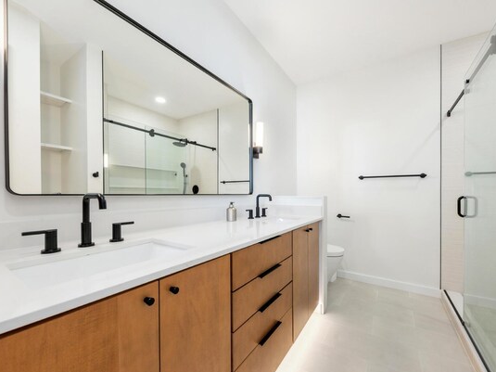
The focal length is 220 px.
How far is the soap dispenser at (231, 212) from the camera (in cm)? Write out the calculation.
Edges: (231, 201), (231, 221)
Actual size ~ 15.1 cm
Size in the image = 221 - 201 = 20 px
Distance from the camera = focal length * actual size / size in the image = 220 * 15.1 / 20 = 166.1 cm
